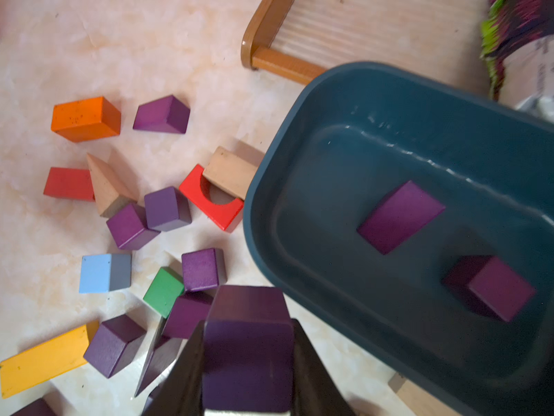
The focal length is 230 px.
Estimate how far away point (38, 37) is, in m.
0.315
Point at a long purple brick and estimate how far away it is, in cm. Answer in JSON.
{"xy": [493, 292], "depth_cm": 15.7}
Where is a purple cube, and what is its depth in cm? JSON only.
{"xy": [408, 208], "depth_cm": 17.4}
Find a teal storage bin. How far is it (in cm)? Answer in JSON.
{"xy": [378, 127], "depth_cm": 20.9}
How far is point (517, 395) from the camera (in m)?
0.161
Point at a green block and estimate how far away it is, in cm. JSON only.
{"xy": [166, 289], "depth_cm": 20.6}
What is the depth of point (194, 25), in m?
0.283
